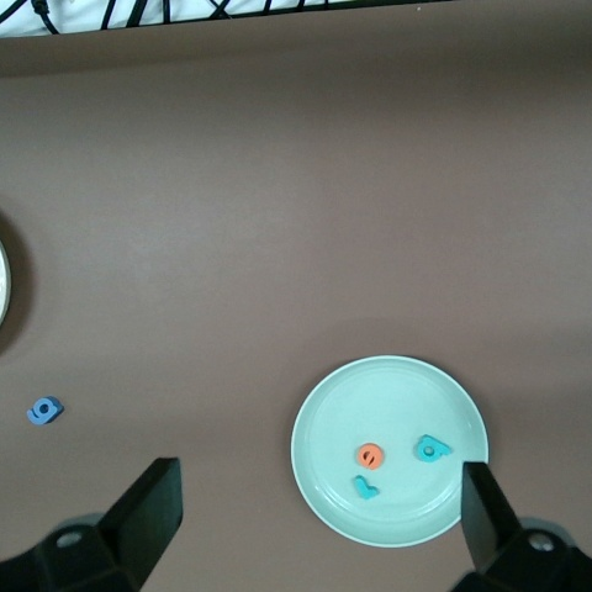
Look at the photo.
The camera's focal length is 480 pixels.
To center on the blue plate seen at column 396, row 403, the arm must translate right.
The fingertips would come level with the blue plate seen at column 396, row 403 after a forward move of 13 inches.
